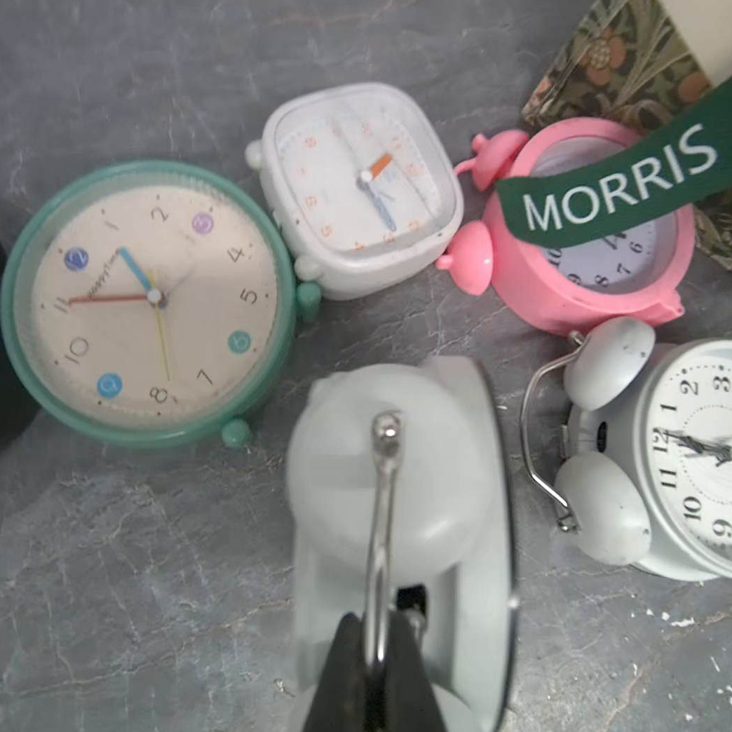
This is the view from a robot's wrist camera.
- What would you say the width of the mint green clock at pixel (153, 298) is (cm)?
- roughly 12.5 centimeters
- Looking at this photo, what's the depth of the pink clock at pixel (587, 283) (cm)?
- roughly 25.0 centimeters
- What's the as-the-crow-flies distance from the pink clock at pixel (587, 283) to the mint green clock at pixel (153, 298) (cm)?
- roughly 21.6 centimeters
